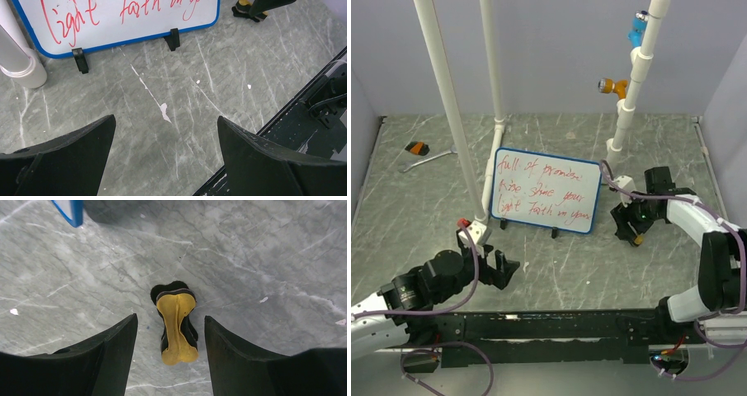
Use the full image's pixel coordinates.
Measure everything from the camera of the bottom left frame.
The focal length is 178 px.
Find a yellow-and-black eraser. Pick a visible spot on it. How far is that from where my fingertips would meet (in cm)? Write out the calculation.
Where the fingertips would meet: at (169, 319), depth ~ 14.9 cm
Yellow-and-black eraser: at (177, 326), depth ~ 15.2 cm
Ahead = object depth - fingertip depth = 15.2 - 14.9 = 0.3 cm
Right of the fingertips ~ 0.6 cm
Down from the fingertips ~ 0.7 cm
Straight-line distance = sqrt(ahead**2 + right**2 + down**2) = sqrt(0.3**2 + 0.6**2 + 0.7**2) = 1.0 cm
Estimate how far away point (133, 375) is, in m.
0.211
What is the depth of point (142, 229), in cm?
15.1
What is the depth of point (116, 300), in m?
0.178
